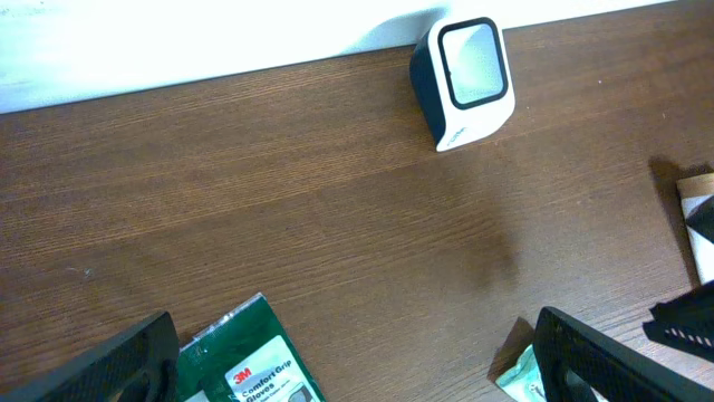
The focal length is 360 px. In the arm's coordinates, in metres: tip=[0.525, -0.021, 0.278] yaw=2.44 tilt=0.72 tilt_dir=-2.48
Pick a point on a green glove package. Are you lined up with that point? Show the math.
Green glove package: pixel (239, 364)
Where the gripper would land if it went straight down: (305, 300)
Gap right in the picture ≈ -0.060 m
Gap up in the picture ≈ -0.058 m
Picture right, in the arm's axes = (cos(yaw), sin(yaw)) = (cos(2.44), sin(2.44)) = (-0.764, 0.645)
Picture up, in the arm's axes = (-sin(yaw), cos(yaw)) = (-0.645, -0.764)
Move = gap right × picture right + gap up × picture up = -0.060 × (-0.764, 0.645) + (-0.058) × (-0.645, -0.764) = (0.083, 0.006) m
Target = tip + move = (0.525, -0.021) + (0.083, 0.006) = (0.608, -0.015) m
Length of the move = √(0.083² + 0.006²) = 0.083 m
Lined up (within 0.02 m)? 0.083 ≥ 0.02, so no
